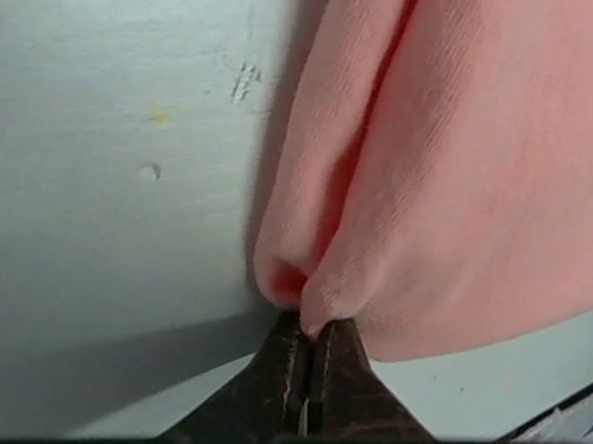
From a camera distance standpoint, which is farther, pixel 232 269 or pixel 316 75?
pixel 232 269

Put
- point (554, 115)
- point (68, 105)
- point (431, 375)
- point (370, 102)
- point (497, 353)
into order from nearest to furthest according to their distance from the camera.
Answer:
point (68, 105)
point (370, 102)
point (554, 115)
point (431, 375)
point (497, 353)

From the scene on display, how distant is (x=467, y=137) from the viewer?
0.378ft

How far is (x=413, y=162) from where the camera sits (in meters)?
0.112

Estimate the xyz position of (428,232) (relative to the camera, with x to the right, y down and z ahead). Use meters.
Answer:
(0.026, 0.002, 0.128)

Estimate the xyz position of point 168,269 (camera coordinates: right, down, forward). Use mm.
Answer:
(-22, 8, 118)

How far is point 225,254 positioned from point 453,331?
7.5 cm

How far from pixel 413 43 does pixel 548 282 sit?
106 mm

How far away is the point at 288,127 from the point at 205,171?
0.052ft

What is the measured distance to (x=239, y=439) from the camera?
7.8 cm

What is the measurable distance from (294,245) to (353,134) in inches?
0.93

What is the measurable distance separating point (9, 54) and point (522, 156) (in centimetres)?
10.0

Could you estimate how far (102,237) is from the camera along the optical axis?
0.105 metres

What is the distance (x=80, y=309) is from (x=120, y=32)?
48mm

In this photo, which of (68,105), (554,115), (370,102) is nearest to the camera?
(68,105)

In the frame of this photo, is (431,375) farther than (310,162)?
Yes

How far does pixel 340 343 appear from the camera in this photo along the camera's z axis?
0.119 meters

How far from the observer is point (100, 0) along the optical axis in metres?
0.084

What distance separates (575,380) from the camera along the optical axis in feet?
1.101

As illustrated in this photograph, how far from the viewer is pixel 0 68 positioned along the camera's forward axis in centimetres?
8.2

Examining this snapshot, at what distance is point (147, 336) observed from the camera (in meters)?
0.125

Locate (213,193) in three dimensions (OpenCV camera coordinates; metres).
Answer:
(-0.014, -0.005, 0.113)

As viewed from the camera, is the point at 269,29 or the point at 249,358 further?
the point at 249,358
